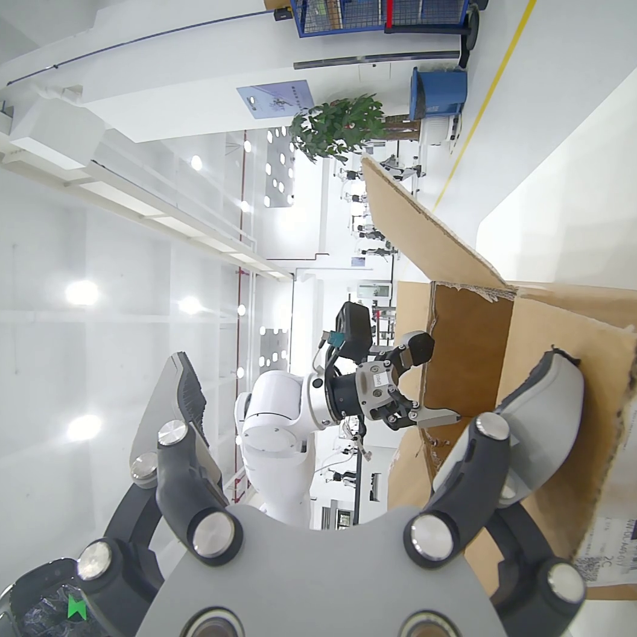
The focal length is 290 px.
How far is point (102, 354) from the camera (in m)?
3.599
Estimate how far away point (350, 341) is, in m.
0.311
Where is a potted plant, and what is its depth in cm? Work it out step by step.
Pixel: (332, 129)
Endpoints: (292, 142), (383, 121)
Apparent size = √((383 - 292)² + (142 - 121)²) = 93 px
Actual size ≈ 81.5 cm
Distance from the camera = focal length × actual size / apparent size = 290 × 81.5 / 93 = 254.1 cm
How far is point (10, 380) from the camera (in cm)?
276.0
